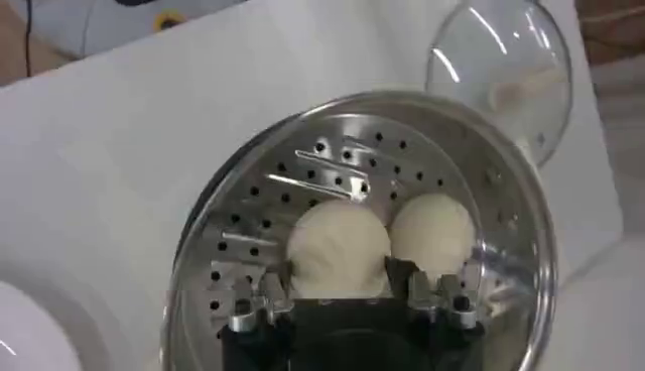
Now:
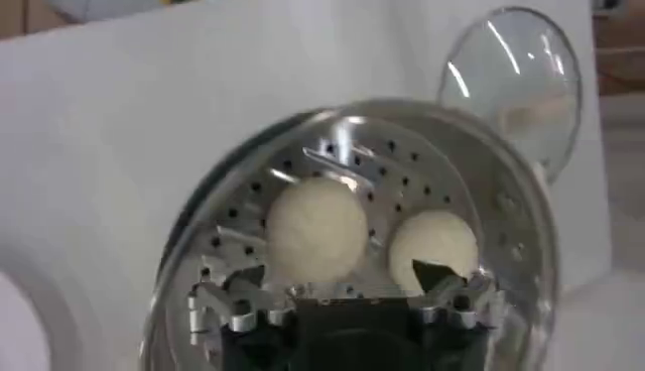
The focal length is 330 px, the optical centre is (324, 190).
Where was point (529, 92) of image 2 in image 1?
[517, 69]
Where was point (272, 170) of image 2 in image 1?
[268, 175]
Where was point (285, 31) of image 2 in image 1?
[270, 39]
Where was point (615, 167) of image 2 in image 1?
[618, 135]
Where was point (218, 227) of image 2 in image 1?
[223, 233]
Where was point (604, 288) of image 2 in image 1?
[616, 256]
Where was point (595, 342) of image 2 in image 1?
[610, 310]
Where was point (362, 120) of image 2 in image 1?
[347, 116]
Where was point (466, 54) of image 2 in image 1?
[450, 40]
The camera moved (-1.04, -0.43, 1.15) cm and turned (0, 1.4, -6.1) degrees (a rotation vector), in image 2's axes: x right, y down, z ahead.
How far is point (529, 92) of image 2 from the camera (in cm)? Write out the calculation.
Same point in image 1: (517, 69)
Lens distortion: small
Corrected for the turn = (517, 69) rotated by (0, -1.4, 6.1) degrees = (518, 91)
Parallax in x = 518 - 529 = -11 px
Pixels from centre = 518 - 324 = 194 px
Depth = (focal length * move right - pixels from centre * move ahead) / parallax = (330 * (-1.04) - 194 * 1.15) / (-11) = (-343.2 - 223.1) / (-11) = -566.3 / (-11) = 51.5 cm
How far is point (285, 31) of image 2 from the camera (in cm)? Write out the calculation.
Same point in image 1: (270, 39)
Lens distortion: small
Corrected for the turn = (270, 39) rotated by (0, -1.4, 6.1) degrees = (278, 33)
Parallax in x = 278 - 285 = -7 px, too small to triangulate
Depth ≈ 37.9 cm
